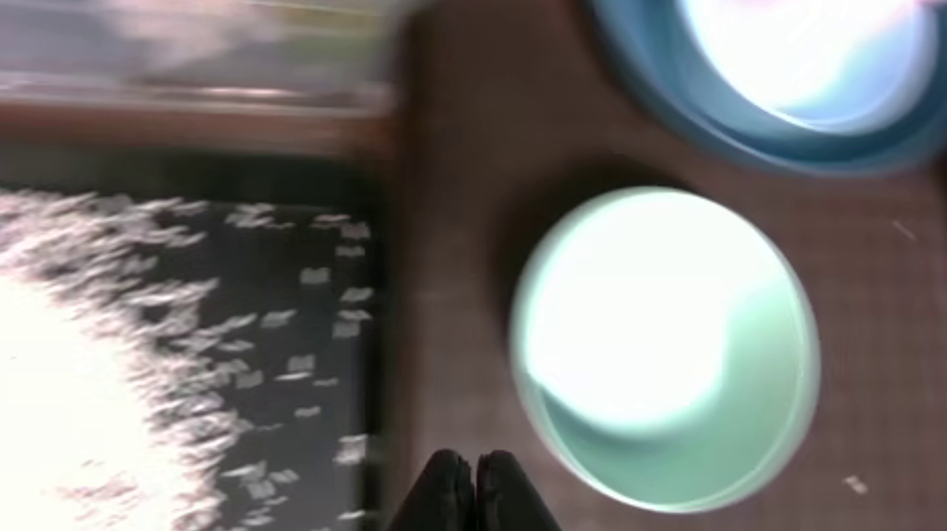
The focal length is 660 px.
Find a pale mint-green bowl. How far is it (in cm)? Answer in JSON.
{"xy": [662, 319], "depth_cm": 29.3}
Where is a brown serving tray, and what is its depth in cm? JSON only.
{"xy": [879, 525], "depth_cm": 30.1}
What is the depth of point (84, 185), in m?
0.26
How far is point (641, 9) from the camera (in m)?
0.28
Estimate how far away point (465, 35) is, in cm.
30.1
